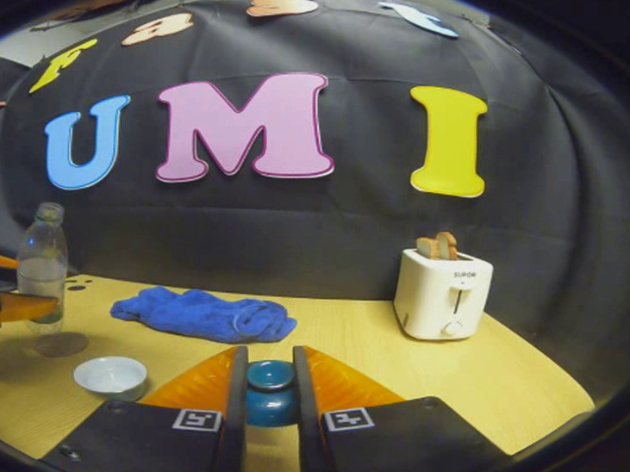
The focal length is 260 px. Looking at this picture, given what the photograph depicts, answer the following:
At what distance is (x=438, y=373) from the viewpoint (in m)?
0.283

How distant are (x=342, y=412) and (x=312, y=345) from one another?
0.326 meters

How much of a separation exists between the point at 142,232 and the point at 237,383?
0.585 metres

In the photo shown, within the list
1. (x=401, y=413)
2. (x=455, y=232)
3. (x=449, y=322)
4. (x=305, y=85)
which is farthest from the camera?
(x=455, y=232)

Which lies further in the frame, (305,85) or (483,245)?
(483,245)

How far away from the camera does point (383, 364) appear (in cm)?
31.6

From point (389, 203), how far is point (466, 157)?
0.250 meters

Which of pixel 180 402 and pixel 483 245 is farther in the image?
pixel 483 245

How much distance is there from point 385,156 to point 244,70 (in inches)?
13.97

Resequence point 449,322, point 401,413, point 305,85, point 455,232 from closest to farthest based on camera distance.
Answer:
point 401,413, point 449,322, point 305,85, point 455,232

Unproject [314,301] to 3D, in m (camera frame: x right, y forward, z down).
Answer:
(0.001, 0.565, 0.164)

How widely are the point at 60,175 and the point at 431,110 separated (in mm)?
971

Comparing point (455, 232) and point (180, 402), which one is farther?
point (455, 232)

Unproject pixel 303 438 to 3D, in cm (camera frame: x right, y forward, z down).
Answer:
(0.1, 5.6, 7.0)

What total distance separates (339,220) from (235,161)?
24.6cm

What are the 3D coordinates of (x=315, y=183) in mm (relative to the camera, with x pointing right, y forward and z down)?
(3, 502, -117)

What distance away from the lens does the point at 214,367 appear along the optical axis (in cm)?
10.3

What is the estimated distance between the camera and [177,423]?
1.89 inches

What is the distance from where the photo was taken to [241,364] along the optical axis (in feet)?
0.357

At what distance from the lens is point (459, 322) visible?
362 millimetres

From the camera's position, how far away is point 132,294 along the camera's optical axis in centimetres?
50.0

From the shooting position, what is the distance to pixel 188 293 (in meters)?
0.485

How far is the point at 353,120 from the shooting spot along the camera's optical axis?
1.520 ft
